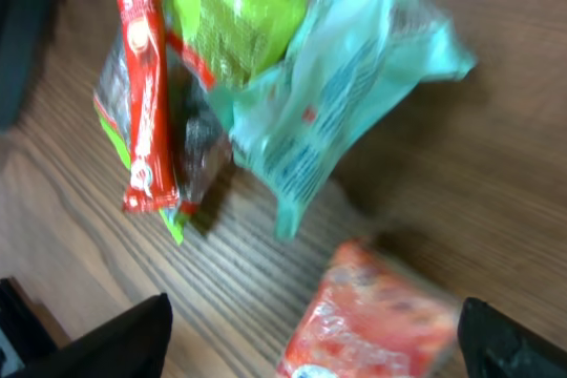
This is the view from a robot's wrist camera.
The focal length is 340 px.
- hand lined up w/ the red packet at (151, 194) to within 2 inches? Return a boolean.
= False
